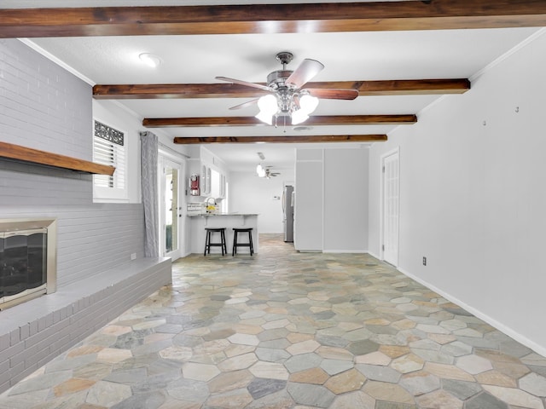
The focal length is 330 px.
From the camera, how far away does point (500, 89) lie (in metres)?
2.92

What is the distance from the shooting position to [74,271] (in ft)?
10.4

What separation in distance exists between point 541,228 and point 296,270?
357 cm

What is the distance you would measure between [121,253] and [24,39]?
2.48 meters

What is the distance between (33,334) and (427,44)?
3596mm

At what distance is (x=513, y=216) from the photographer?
2738 millimetres

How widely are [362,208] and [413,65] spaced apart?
4.51 meters

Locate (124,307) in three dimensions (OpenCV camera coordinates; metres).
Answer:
(-1.51, 1.04, 3.32)

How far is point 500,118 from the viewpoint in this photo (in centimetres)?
291

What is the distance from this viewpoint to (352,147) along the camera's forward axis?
7.34 meters

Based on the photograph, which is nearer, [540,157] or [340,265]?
[540,157]

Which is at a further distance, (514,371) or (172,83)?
(172,83)

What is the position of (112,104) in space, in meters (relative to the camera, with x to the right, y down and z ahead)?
(-1.98, -1.23, 4.02)

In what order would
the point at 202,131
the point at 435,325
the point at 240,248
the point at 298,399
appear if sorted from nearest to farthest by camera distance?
the point at 298,399, the point at 435,325, the point at 202,131, the point at 240,248

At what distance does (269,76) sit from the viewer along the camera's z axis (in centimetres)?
294

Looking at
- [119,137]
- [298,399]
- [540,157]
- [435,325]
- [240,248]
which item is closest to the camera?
[298,399]

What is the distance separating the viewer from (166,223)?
6102 millimetres

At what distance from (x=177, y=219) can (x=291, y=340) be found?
4427 millimetres

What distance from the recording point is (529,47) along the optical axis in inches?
101

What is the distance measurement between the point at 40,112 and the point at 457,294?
4.47 metres

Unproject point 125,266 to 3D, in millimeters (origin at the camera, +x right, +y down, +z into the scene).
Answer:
(-1798, 756, 3990)

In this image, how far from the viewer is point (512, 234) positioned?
9.00ft

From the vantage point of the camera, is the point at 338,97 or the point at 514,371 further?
the point at 338,97
